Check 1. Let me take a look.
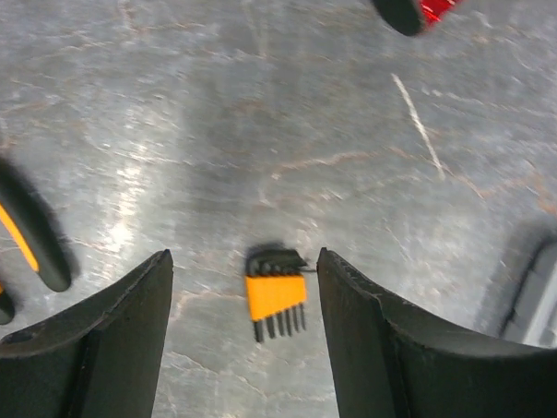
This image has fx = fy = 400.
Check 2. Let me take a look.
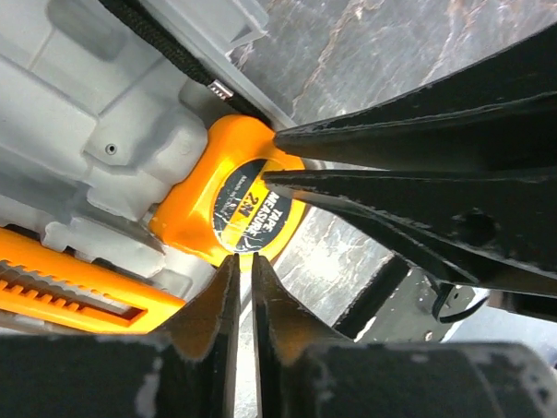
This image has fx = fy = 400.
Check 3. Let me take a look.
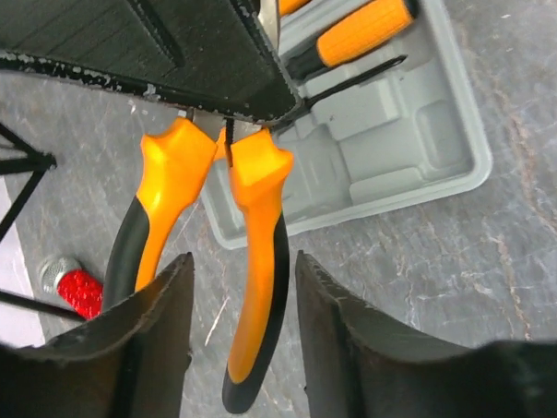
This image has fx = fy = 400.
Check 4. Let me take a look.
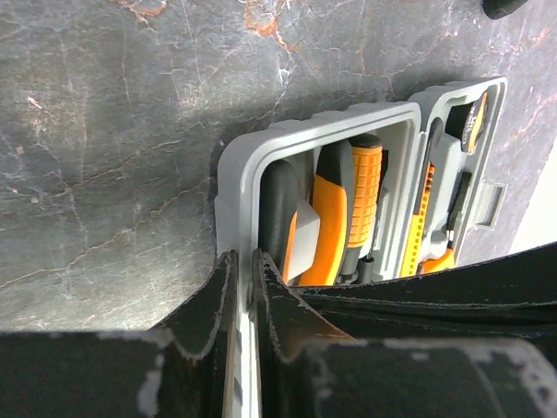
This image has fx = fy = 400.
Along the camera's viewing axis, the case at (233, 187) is 138 mm out.
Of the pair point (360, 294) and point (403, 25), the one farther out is point (403, 25).
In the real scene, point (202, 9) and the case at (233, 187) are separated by 58 mm, point to point.
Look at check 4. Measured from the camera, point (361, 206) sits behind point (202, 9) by 69 mm.
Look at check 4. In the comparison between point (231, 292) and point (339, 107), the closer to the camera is point (231, 292).
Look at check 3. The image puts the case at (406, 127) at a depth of 239 mm.
